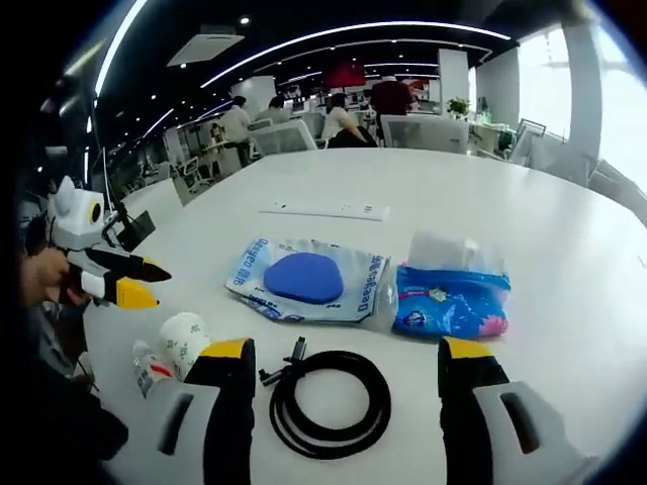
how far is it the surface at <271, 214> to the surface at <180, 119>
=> 5.858m.
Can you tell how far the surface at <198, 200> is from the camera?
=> 0.694m.
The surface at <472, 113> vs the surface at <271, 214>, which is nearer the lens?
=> The surface at <271, 214>.
